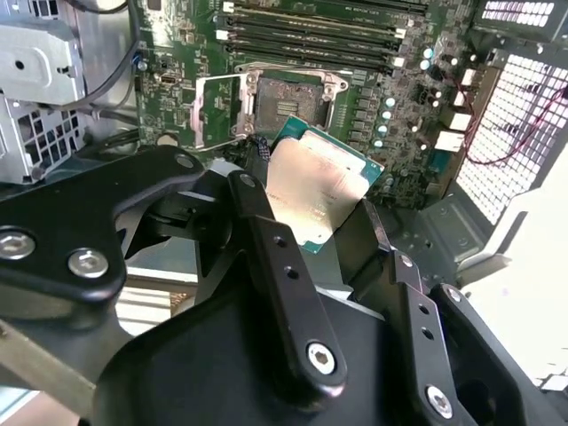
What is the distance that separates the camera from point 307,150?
14.0 centimetres

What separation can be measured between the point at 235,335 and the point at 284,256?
2.3 centimetres

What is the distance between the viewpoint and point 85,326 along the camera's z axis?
0.209ft

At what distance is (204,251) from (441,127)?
28.1cm

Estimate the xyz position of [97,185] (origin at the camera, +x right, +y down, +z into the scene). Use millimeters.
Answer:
(-44, -6, 83)

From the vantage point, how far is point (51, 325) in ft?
0.20

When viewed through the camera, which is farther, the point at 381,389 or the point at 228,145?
the point at 228,145

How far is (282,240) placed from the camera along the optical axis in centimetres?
9.2

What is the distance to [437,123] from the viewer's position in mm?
330

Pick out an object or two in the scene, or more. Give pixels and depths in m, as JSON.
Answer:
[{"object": "socket", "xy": [280, 106], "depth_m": 0.329}, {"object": "cpu", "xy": [312, 190], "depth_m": 0.150}]

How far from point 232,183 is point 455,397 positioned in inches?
3.19

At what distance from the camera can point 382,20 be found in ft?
0.95

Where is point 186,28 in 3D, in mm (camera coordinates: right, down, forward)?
(-82, -155, 298)

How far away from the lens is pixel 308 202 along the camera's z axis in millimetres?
153

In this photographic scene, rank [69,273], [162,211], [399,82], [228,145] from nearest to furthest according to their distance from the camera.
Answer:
[69,273], [162,211], [399,82], [228,145]

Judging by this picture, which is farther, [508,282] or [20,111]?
[20,111]

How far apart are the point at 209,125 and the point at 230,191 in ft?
0.82

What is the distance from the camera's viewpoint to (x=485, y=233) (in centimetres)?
26.6
